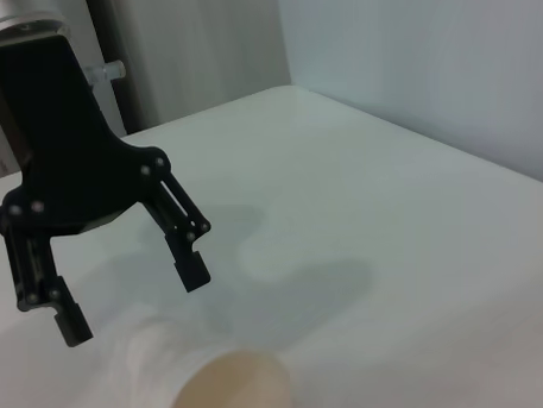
How far away does the spot at pixel column 183, row 294 sit from the point where this was shot?

Approximately 52 centimeters

Check whether the distance from the camera to the spot at pixel column 364, row 295 is below 30 centimeters.

No

Check if the spot at pixel column 340, row 183 is closer to camera than the spot at pixel column 244, row 66.

Yes

quick q: the spot at pixel column 113, row 288 farther from cam than the spot at pixel column 352, row 13?

No

